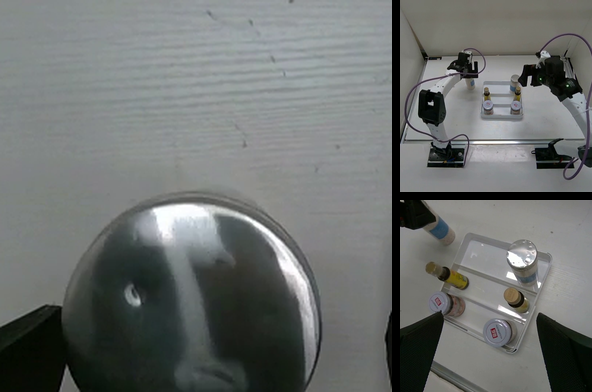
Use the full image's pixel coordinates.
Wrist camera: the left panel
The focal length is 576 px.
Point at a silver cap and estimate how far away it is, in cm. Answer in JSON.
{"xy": [192, 322], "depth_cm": 12.3}
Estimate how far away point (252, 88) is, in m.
0.260
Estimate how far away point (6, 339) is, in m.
0.117
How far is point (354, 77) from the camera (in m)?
0.260
